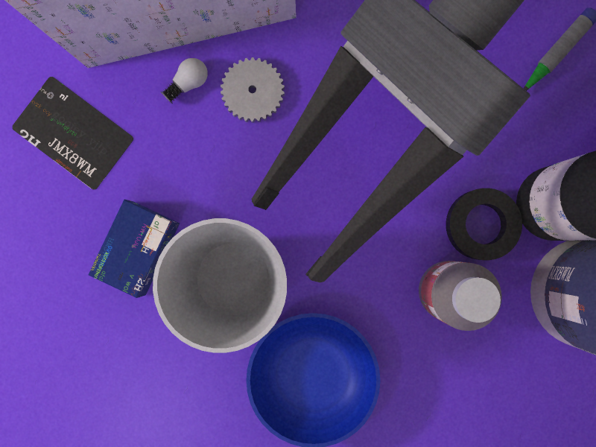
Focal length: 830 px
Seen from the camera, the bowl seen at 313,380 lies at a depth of 66.5 centimeters.
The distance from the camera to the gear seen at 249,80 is 66.6 centimeters.
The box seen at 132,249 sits 63.5 centimeters from the camera.
